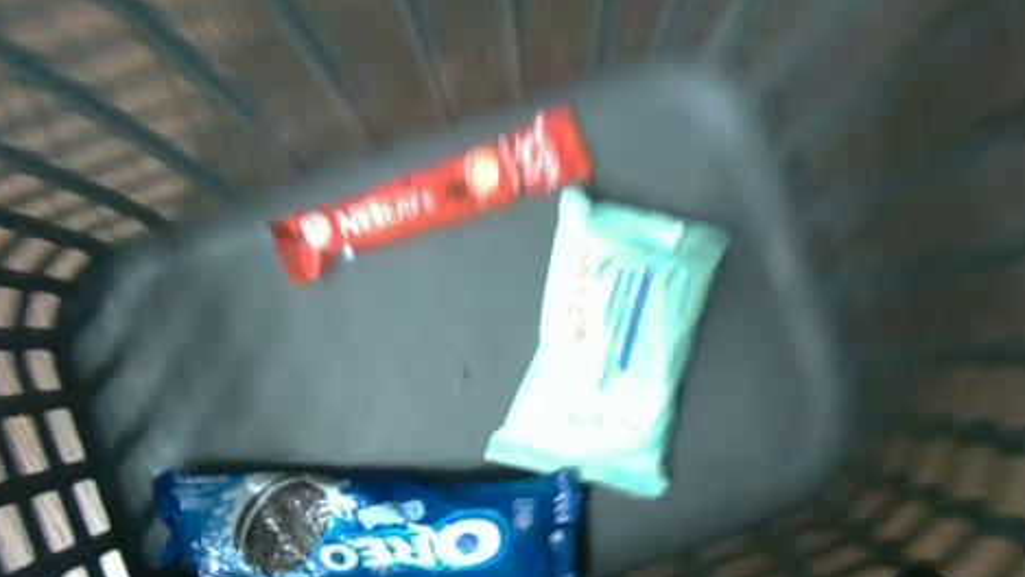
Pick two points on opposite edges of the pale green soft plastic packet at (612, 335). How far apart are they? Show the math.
Actual span ≈ 12.3 cm
Edge pixels: (577, 466), (646, 212)
Span in the image = √((646 − 577)² + (466 − 212)²) = 263 px
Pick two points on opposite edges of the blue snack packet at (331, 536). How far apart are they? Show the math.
Actual span ≈ 19.3 cm
Edge pixels: (169, 536), (575, 536)
Span in the image = 575 − 169 = 406 px
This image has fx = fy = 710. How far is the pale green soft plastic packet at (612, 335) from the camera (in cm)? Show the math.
Depth = focal length × actual span / span in the image = 710 × 12.3 / 263 = 33.2 cm
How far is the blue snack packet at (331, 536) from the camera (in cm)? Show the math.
Depth = focal length × actual span / span in the image = 710 × 19.3 / 406 = 33.8 cm
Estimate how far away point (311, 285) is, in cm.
34.9
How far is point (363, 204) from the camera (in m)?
0.345
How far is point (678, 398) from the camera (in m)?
0.347
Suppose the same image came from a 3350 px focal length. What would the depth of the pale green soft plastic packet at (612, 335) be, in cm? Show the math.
Depth = focal length × actual span / span in the image = 3350 × 12.3 / 263 = 156.7 cm
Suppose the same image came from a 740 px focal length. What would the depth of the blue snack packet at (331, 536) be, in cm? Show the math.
Depth = focal length × actual span / span in the image = 740 × 19.3 / 406 = 35.2 cm
